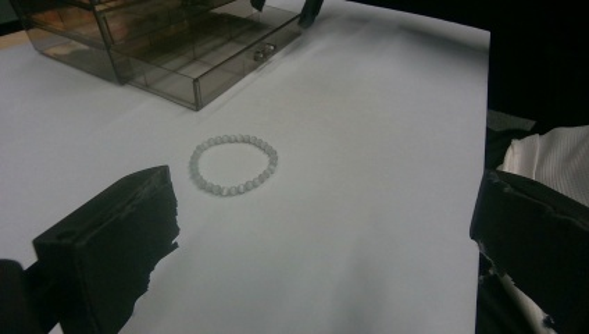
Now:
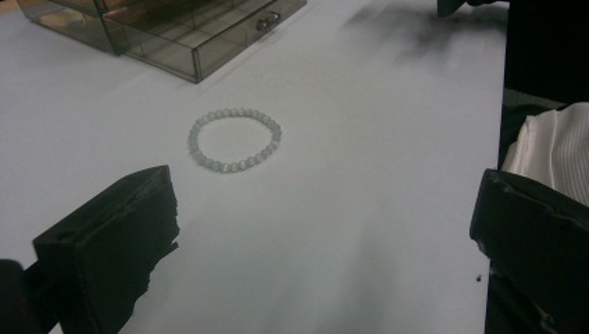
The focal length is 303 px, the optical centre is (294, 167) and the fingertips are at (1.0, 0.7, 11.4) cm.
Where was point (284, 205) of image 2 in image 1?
[281, 226]
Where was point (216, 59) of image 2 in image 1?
[215, 88]
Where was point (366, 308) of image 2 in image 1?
[359, 314]
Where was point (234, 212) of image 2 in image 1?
[233, 232]
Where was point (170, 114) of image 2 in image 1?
[171, 141]
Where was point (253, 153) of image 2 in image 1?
[251, 177]
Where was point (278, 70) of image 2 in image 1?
[274, 98]
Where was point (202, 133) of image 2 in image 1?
[203, 158]
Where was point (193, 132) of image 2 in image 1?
[194, 158]
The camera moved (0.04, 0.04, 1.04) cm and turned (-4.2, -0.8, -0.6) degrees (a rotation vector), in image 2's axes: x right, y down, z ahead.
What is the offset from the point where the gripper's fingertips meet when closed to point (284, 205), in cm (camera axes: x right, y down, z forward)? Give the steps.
Match in image 1: (281, 226)
Lens distortion: small
With the camera's turn undone = (281, 226) rotated by (4.2, 0.8, 0.6) degrees = (285, 203)
Shift in y = 203 − 205 = -2 px, too small to triangulate
Estimated depth ≈ 18.1 cm
Right of the camera = (x − centre x) × depth ÷ focal length = (284 − 294) × 18.1 ÷ 303 = -0.6 cm
Down from the camera = (y − centre y) × depth ÷ focal length = (205 − 167) × 18.1 ÷ 303 = 2.3 cm
From the fingertips = (right, down, depth) − fingertips = (-0.6, 2.3, 18.1) − (1.0, 0.7, 11.4) = (-1.6, 1.6, 6.7) cm
Is that point where the fingertips would close? no
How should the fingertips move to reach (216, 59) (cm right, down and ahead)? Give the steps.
Match in image 1: (215, 88)
Lens distortion: small
With the camera's turn undone = (215, 88) rotated by (4.2, 0.8, 0.6) degrees = (219, 63)
Shift in y = 63 − 59 = 4 px, too small to triangulate
Estimated depth ≈ 26.8 cm
Right of the camera = (x − centre x) × depth ÷ focal length = (216 − 294) × 26.8 ÷ 303 = -6.9 cm
Down from the camera = (y − centre y) × depth ÷ focal length = (59 − 167) × 26.8 ÷ 303 = -9.6 cm
From the fingertips = (right, down, depth) − fingertips = (-6.9, -9.6, 26.8) − (1.0, 0.7, 11.4) = (-7.9, -10.3, 15.4) cm
Is that point where the fingertips would close? no
